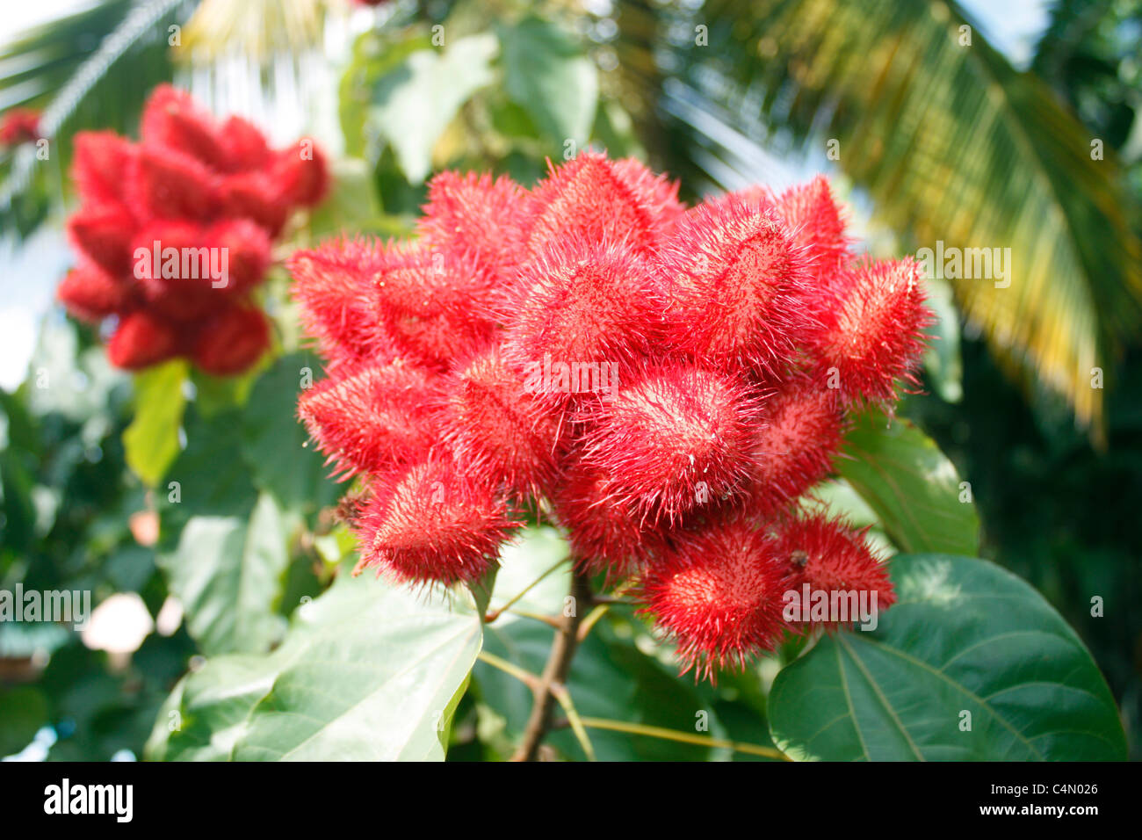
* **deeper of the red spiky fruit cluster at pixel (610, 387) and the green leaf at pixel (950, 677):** the green leaf
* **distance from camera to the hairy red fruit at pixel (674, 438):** 23.8 cm
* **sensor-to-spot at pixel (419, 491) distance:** 25.7 cm
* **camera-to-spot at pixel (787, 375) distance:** 27.0 cm
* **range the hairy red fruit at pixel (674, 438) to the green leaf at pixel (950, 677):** 13.6 cm
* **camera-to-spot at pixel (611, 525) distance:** 26.0 cm
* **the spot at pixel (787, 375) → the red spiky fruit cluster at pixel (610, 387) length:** 5.0 cm
